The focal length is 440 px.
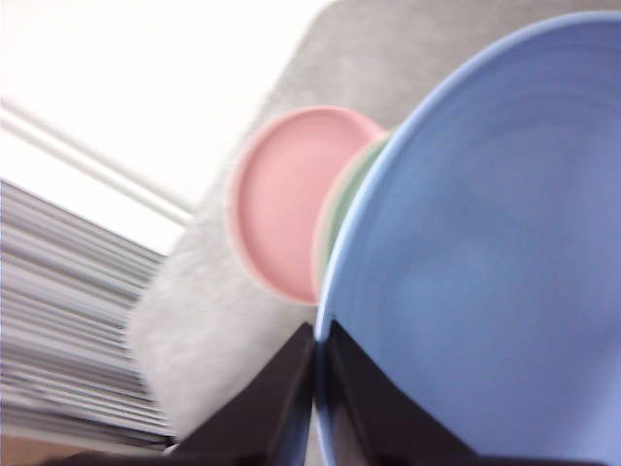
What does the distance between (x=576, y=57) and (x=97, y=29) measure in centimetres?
131.5

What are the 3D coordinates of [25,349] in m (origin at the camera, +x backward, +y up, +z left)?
(-1.391, -0.373, 0.928)

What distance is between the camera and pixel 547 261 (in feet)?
0.56

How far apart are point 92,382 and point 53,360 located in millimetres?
162

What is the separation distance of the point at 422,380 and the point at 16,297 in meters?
1.52

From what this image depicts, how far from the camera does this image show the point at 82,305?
4.798ft

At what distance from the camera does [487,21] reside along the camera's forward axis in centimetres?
56.8

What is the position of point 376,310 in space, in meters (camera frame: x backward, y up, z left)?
(-0.147, -0.027, -0.020)

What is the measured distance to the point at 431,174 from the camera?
0.15 meters

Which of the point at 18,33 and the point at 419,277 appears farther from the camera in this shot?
the point at 18,33

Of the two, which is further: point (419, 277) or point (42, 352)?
point (42, 352)

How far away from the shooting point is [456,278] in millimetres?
162

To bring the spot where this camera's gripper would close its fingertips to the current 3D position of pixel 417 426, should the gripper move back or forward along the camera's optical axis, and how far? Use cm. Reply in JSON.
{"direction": "back", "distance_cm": 5.0}

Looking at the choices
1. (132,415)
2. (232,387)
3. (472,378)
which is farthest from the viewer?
(132,415)

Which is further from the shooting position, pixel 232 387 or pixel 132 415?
pixel 132 415

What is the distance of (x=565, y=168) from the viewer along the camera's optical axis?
0.17 meters

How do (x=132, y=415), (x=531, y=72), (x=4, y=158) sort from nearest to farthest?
(x=531, y=72), (x=4, y=158), (x=132, y=415)

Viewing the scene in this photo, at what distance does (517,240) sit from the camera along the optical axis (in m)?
0.17

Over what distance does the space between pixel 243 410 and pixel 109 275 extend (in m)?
1.57

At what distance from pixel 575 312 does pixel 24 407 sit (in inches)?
68.96

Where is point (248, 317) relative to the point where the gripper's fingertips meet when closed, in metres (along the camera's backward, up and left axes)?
(-0.491, -0.092, 0.098)

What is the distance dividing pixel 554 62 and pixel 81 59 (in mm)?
1351

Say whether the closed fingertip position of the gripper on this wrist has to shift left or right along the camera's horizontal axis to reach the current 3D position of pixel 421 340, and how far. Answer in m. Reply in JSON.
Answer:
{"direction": "right", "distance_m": 0.036}

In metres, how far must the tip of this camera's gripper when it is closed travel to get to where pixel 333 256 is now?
0.02

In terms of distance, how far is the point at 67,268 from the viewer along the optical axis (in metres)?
1.41

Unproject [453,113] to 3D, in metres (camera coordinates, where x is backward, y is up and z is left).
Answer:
(-0.142, 0.038, -0.044)

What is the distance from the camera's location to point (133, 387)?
1.64 m
